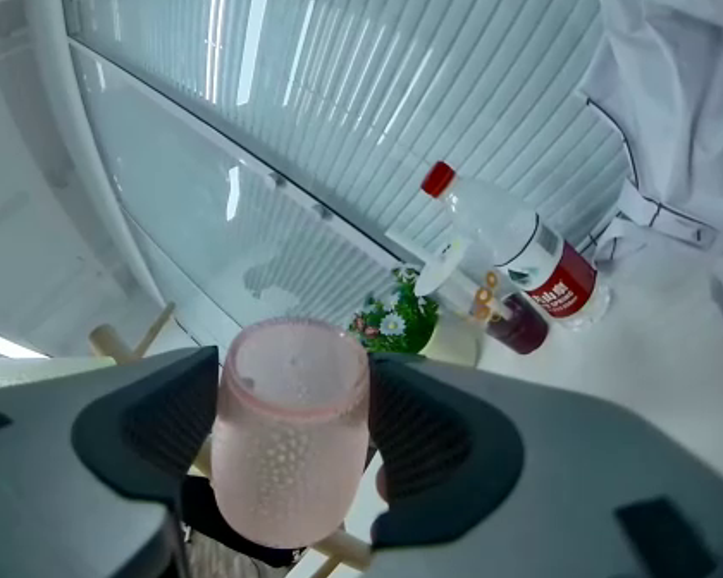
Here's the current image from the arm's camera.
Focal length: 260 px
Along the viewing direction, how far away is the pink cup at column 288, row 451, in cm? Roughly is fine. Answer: 8 cm
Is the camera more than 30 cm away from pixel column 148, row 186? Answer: yes
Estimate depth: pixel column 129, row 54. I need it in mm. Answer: 313 mm
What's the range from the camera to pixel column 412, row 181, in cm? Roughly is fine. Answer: 37 cm
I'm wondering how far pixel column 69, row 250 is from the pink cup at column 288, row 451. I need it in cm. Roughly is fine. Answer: 360 cm
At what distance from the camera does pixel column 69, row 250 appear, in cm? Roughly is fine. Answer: 175 cm
